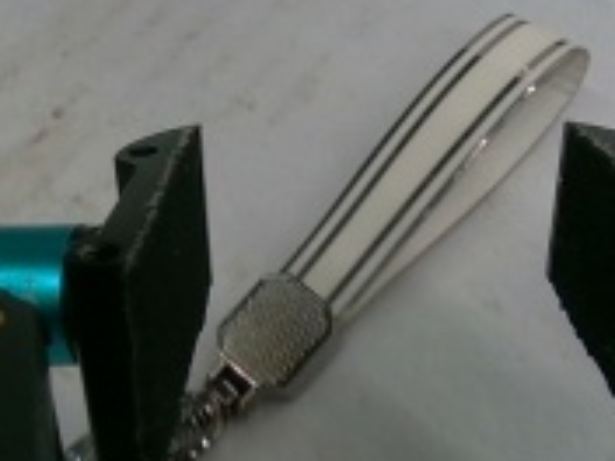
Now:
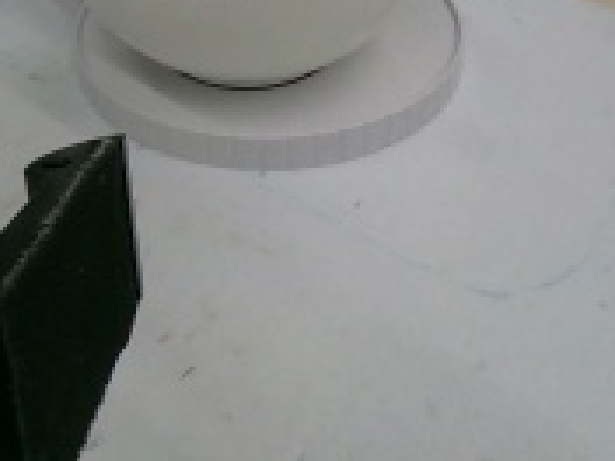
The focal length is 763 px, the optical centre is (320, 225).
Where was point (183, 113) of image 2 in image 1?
out of view
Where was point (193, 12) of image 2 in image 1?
out of view
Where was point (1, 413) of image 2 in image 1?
on the gripper
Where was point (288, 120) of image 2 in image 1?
out of view
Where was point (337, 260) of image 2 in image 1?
[614, 58]
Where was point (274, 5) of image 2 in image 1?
out of view
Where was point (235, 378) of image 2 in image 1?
[494, 244]
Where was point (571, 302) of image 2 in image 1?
out of view
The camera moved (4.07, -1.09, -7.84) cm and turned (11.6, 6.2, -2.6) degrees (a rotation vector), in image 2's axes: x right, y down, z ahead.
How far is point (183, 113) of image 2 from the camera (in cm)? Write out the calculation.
Match in image 1: out of view, so can't triangulate
Depth by eye ≈ 28.6 cm
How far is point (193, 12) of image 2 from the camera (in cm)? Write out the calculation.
Match in image 1: out of view, so can't triangulate
Depth by eye ≈ 24.3 cm
